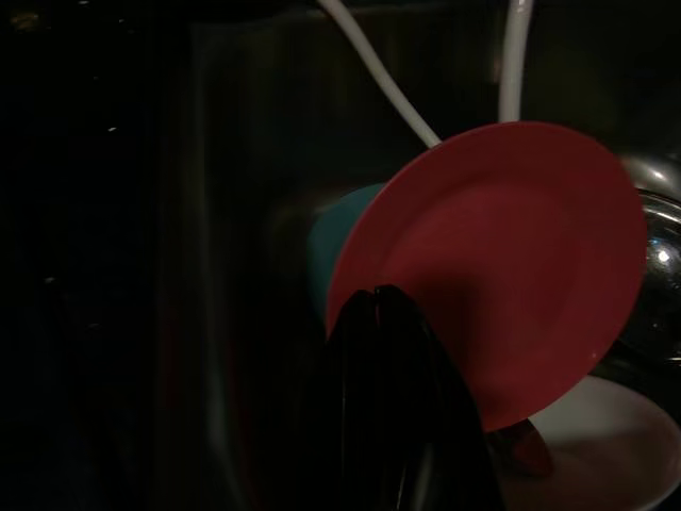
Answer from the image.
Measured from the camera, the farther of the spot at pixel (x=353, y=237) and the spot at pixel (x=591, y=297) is the spot at pixel (x=591, y=297).
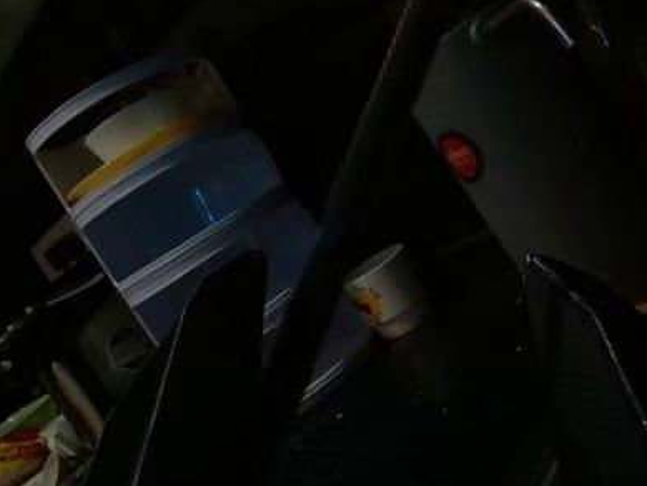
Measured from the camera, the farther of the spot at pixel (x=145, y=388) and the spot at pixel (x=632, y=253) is the spot at pixel (x=632, y=253).
